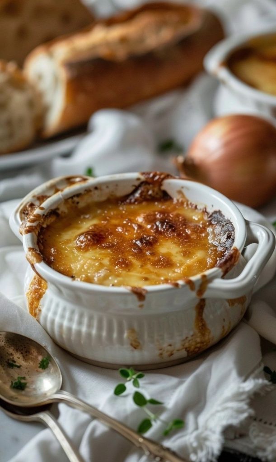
**Question:** Say whether the french onion soup at x=134, y=237 is located less than 90 centimetres from the camera that shot this.
**Answer:** Yes.

**Question:** depth check: the bowl handle at x=44, y=194 beyond the fresh thyme sprig at x=144, y=403?
**Answer:** Yes.

**Question:** Find the distance between the surface at x=136, y=301 and the camera. No need to be exact. Don't use digits.
**Answer:** Forty-two centimetres.

**Question:** Need depth of the white ceramic soup bowl at x=161, y=304 from the camera. No need to be exact. Don't use digits.
**Answer:** Forty-two centimetres.

**Question:** For this image, determine the depth of the surface at x=239, y=369. No need to be exact. Don't use digits.
**Answer:** Forty-three centimetres.

**Question:** For the log: distance between the surface at x=239, y=369 and the fresh thyme sprig at x=144, y=403? No need to be exact. Don't use digits.
**Answer:** Five centimetres.

**Question:** Estimate, in the real 3D scene, the distance from the bowl handle at x=44, y=194 to the white ceramic soup bowl at x=161, y=304. No need to be exact. Don't use digits.
**Answer:** Twelve centimetres.

